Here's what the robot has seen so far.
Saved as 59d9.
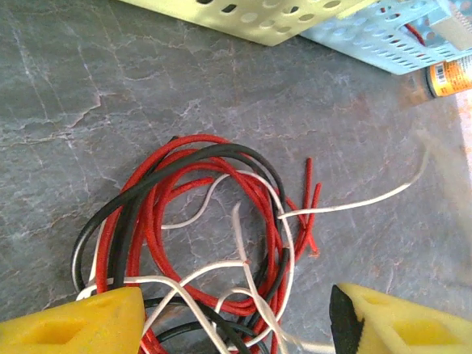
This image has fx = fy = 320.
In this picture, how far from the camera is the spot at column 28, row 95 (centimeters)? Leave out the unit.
11
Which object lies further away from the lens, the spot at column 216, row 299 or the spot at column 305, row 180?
spot at column 305, row 180
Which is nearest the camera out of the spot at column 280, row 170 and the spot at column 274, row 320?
spot at column 274, row 320
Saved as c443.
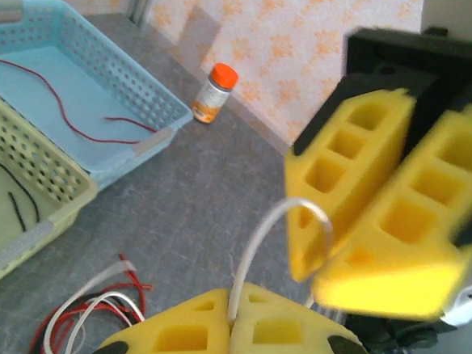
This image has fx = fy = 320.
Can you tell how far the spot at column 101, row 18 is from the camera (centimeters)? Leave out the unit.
69
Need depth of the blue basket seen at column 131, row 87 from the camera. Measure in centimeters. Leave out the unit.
52
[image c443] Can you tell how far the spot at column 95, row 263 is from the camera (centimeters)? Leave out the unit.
36
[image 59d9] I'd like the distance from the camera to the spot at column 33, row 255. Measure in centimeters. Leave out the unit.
11
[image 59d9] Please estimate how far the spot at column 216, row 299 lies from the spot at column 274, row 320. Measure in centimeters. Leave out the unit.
4
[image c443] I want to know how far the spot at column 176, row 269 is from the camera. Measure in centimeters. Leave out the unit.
41
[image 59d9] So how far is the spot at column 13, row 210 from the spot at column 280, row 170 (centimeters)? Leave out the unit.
14
